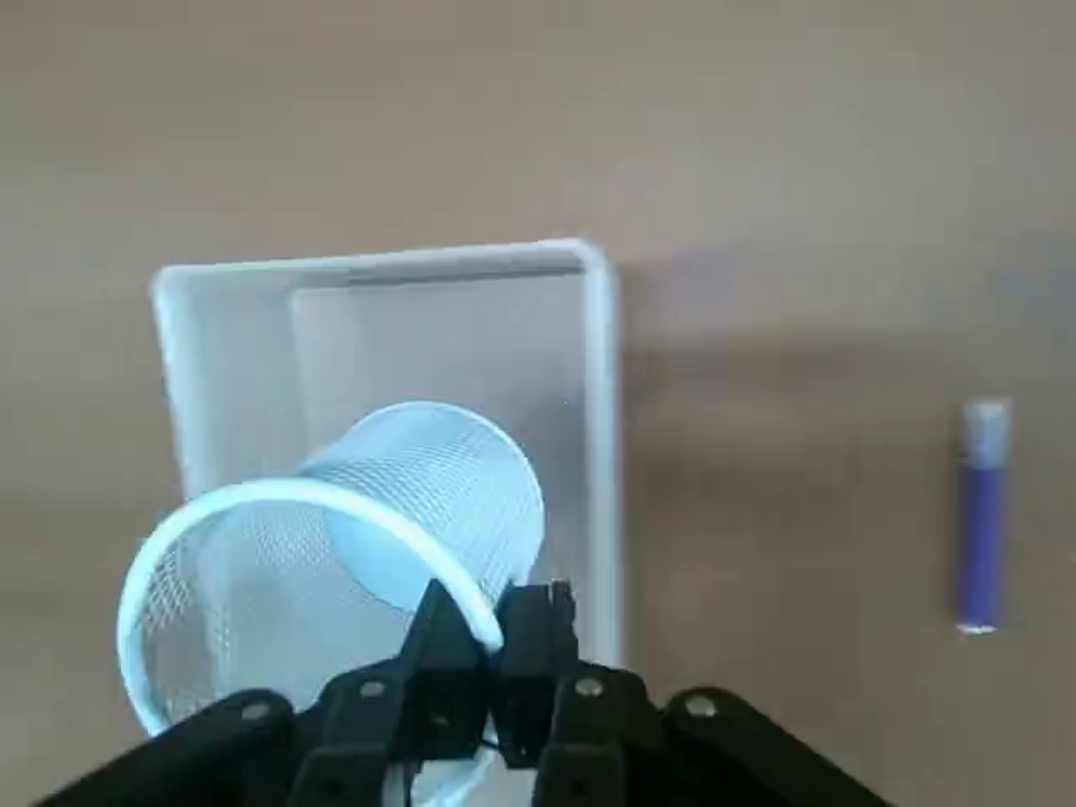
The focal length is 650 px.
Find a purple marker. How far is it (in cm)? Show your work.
Pixel: (984, 416)
Edges: (982, 633), (987, 399)
Span in the image = √((987 − 982)² + (633 − 399)²) = 234 px
Actual span ≈ 13.2 cm
Depth = focal length × actual span / span in the image = 650 × 13.2 / 234 = 36.7 cm
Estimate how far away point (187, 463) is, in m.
0.37
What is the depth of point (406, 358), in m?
0.42
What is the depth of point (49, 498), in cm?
52.8
